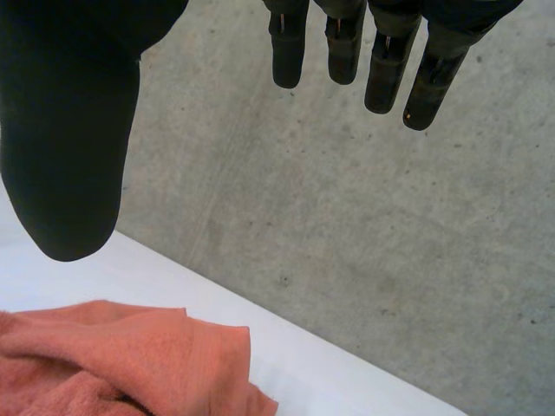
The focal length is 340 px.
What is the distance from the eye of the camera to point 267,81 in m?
0.689

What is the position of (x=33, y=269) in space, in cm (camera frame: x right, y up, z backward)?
(-41.8, -11.1, -58.7)

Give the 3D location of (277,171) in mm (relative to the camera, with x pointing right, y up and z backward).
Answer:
(5, 69, -696)

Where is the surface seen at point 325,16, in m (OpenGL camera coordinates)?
(0.099, 0.363, -0.654)

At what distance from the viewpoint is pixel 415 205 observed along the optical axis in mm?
635

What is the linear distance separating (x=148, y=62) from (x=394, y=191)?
0.592 m

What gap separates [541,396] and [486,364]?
0.100m

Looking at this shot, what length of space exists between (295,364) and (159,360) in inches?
14.49

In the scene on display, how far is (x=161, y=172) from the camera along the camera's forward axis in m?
0.761

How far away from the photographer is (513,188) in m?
0.593

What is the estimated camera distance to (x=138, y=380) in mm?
276

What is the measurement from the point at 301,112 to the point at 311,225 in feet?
0.744

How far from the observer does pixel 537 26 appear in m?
0.571

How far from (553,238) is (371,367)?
1.303 feet

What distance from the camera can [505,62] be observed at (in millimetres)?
586

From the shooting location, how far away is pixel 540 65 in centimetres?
57.3

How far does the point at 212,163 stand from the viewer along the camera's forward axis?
730 mm

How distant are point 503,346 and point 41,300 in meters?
0.794
